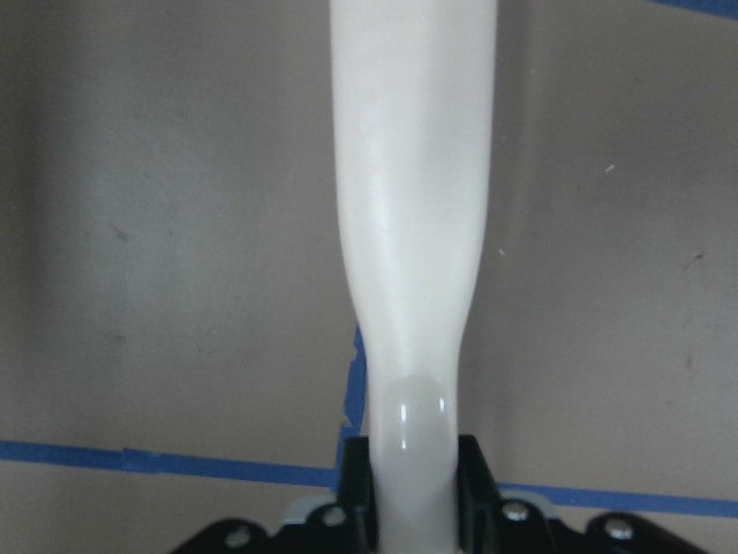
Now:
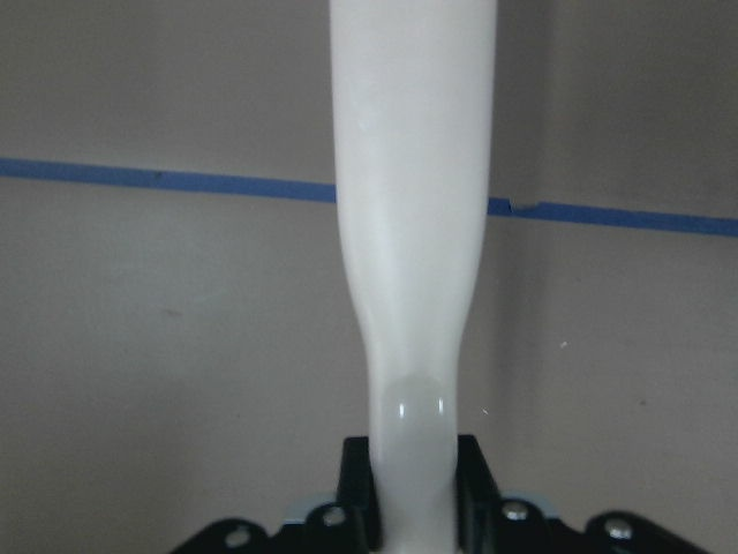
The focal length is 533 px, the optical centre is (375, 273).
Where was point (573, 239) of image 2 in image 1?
[635, 23]
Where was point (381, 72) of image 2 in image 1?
moved
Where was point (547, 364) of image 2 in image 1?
[586, 194]
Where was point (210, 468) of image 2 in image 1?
[129, 307]
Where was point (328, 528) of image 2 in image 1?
on the gripper
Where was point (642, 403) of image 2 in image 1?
[700, 257]
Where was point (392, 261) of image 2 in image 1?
moved
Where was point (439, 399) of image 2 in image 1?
moved
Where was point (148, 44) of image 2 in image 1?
out of view
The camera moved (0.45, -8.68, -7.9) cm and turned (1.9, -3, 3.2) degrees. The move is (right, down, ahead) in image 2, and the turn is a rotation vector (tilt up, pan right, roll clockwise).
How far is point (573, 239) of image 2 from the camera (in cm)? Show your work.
In image 1: (635, 23)
Lens distortion: small
Without the rotation = (635, 23) rotated by (-1.9, 3, -3.2) degrees = (652, 23)
Disparity in y = 23 − 239 = -216 px
Pixels from centre = 23 − 273 = -250 px
Depth = (focal length × move down − pixels from centre × move ahead) / disparity = (533 × (-8.68) − (-250) × (-7.9)) / (-216) = (-4626.44 − 1975) / (-216) = -6601.44 / (-216) = 30.6 cm
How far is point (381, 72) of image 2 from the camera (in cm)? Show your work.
In image 1: it moved, so can't triangulate
Estimated depth ≈ 12.5 cm
